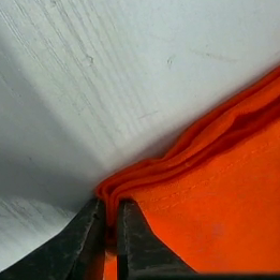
Give me the range from the camera to the layered hem at (146,190). Roughly is fine. -> About 145 mm
If I'm looking through this camera, how far away is the spot at (278,164)? Roughly is fine. -> About 169 mm
How do the spot at (276,19) and the spot at (11,114) compare, which is closer to the camera? -> The spot at (11,114)
